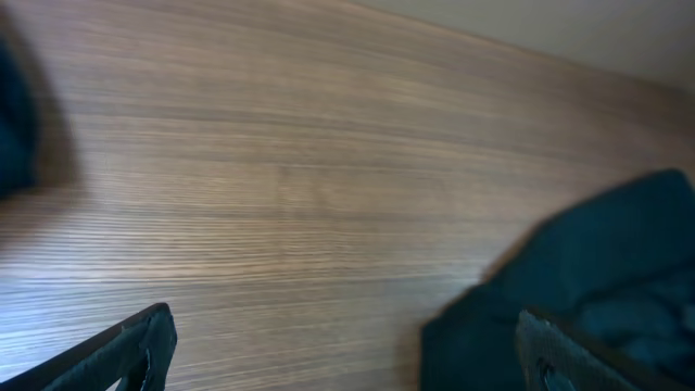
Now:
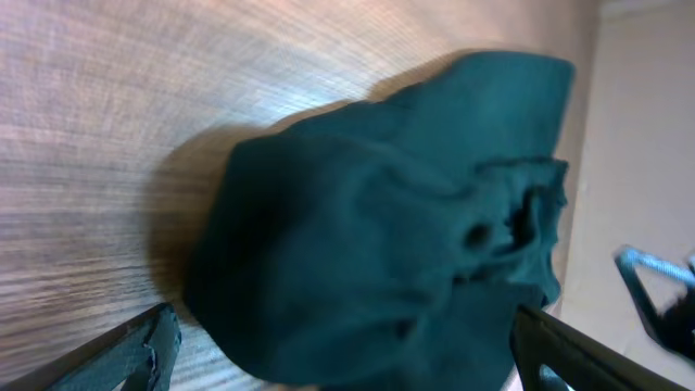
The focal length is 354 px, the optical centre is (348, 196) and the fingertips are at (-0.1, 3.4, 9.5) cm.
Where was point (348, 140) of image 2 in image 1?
[468, 309]
